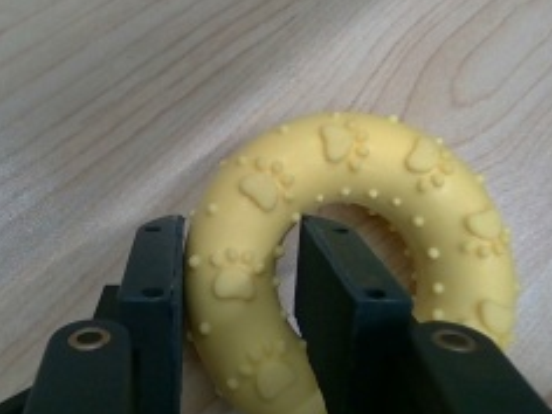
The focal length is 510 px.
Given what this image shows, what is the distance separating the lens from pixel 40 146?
11.1 cm

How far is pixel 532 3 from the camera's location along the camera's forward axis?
15.9 centimetres

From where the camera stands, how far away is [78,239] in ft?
0.359

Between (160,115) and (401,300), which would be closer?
(401,300)

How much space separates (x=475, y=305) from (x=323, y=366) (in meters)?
0.031

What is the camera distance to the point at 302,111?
5.18 inches

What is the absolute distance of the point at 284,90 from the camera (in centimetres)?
13.1

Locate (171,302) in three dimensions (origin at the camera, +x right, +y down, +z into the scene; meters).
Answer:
(-0.015, 0.014, 0.070)

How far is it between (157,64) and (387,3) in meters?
0.065

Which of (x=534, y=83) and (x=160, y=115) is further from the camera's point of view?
(x=534, y=83)

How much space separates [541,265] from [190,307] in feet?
0.331

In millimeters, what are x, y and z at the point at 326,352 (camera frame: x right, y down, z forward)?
(8, 23, 82)

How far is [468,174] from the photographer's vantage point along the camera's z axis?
3.92 inches

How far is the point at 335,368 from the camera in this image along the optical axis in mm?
79

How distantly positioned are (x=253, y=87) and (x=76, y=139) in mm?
46

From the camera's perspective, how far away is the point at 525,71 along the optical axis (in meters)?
0.153

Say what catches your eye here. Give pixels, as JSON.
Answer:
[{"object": "yellow rubber ring toy", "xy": [384, 160]}]

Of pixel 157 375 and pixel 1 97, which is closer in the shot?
pixel 157 375
